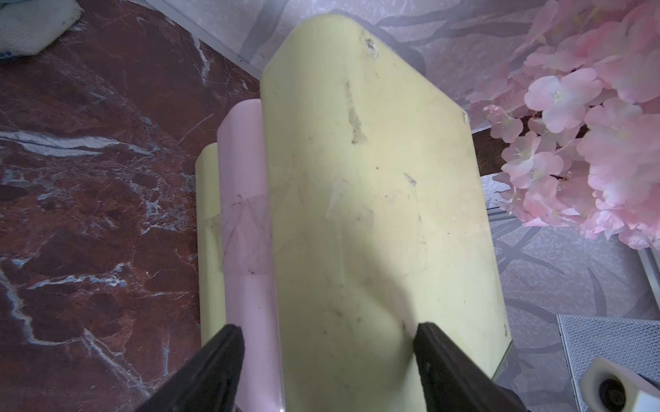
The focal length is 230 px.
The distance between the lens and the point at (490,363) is 6in.
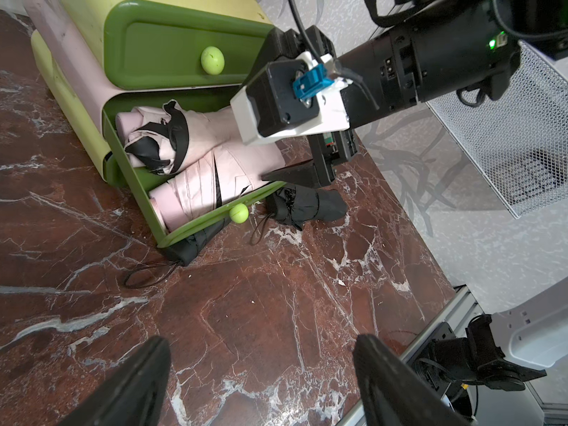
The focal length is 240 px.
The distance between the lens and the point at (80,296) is 9in.
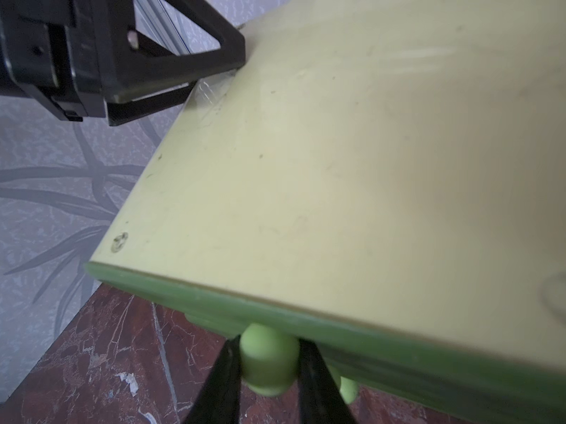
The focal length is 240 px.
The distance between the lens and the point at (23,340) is 17in.
